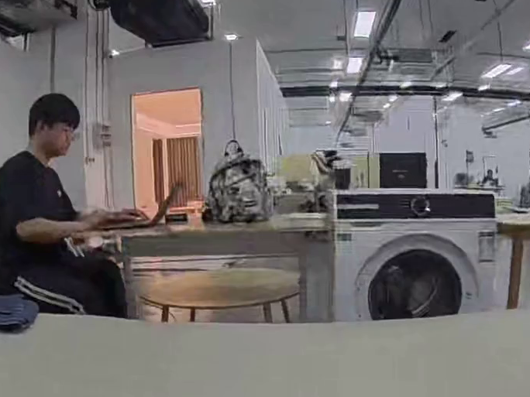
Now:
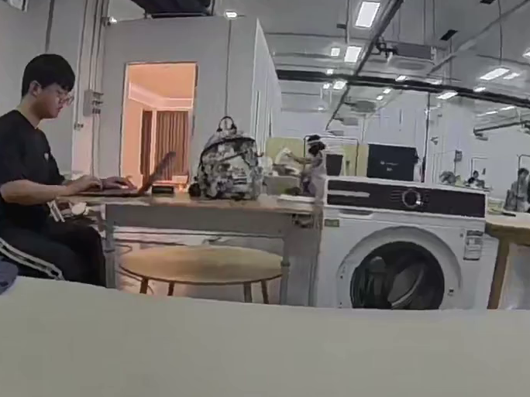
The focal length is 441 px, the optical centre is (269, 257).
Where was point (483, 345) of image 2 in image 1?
[494, 348]
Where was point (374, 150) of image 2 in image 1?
[385, 159]
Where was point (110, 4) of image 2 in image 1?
[110, 37]
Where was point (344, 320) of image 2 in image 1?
[357, 334]
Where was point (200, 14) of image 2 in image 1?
[199, 39]
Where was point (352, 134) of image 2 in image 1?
[361, 145]
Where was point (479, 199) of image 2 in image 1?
[488, 199]
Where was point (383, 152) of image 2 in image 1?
[394, 160]
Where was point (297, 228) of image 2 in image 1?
[313, 244]
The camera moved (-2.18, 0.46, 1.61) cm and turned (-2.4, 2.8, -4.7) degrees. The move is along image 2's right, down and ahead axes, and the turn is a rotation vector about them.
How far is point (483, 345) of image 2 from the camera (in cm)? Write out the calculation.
Match in image 1: (494, 348)
Lens distortion: too large to triangulate
Estimated depth ≈ 80.1 cm
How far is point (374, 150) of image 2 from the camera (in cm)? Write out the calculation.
Match in image 1: (385, 159)
Lens distortion: small
Corrected for the turn = (385, 159) rotated by (2.4, -2.8, 4.7) degrees = (372, 150)
Disparity in x = 372 - 374 = -2 px, too small to triangulate
Estimated depth ≈ 804.2 cm
